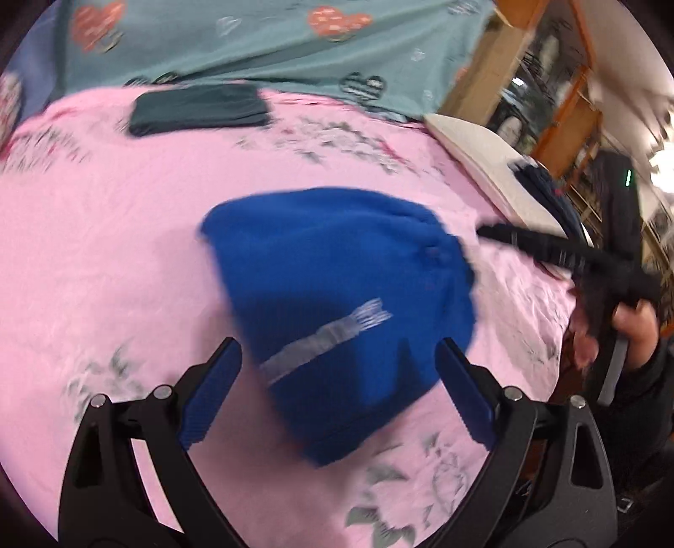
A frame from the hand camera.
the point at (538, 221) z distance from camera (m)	0.493
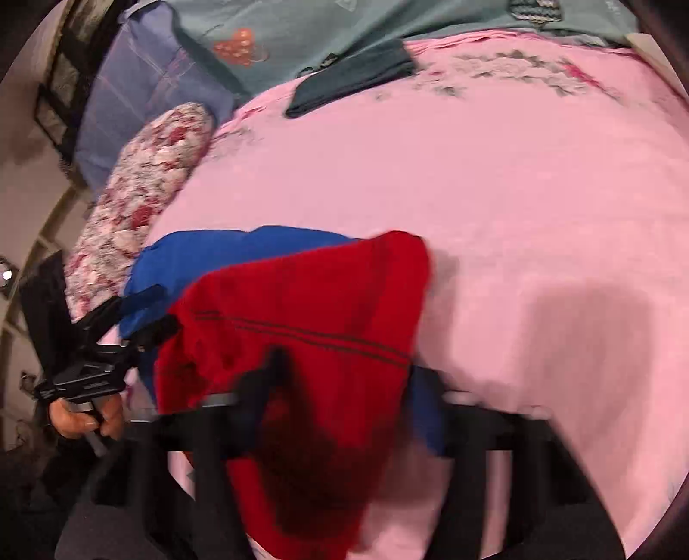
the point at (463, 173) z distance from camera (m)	0.184
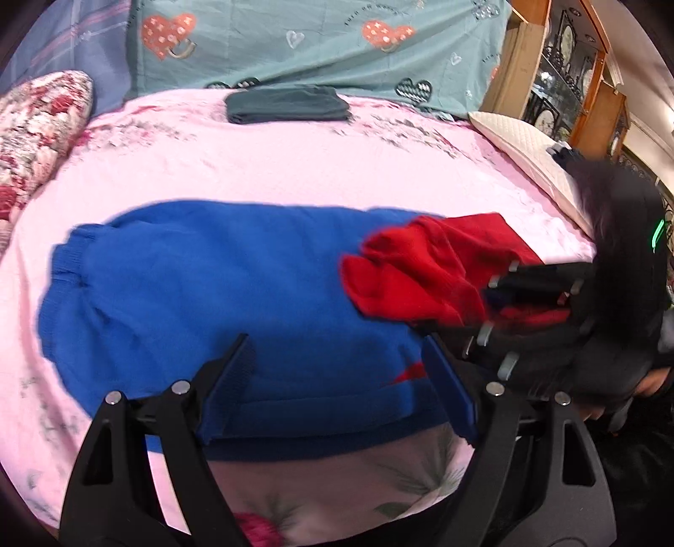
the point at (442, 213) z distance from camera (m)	0.308
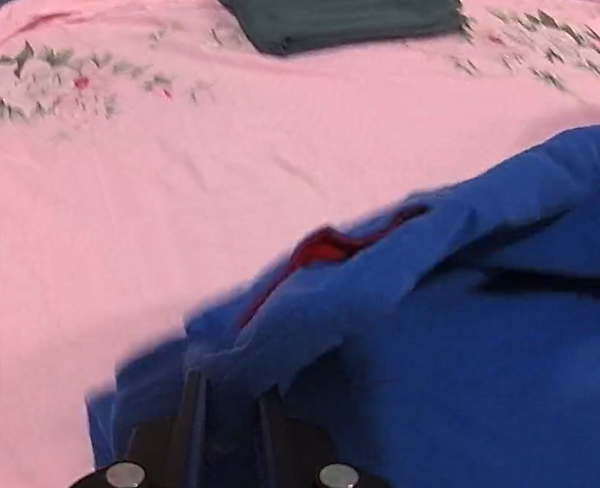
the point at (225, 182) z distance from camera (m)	0.316
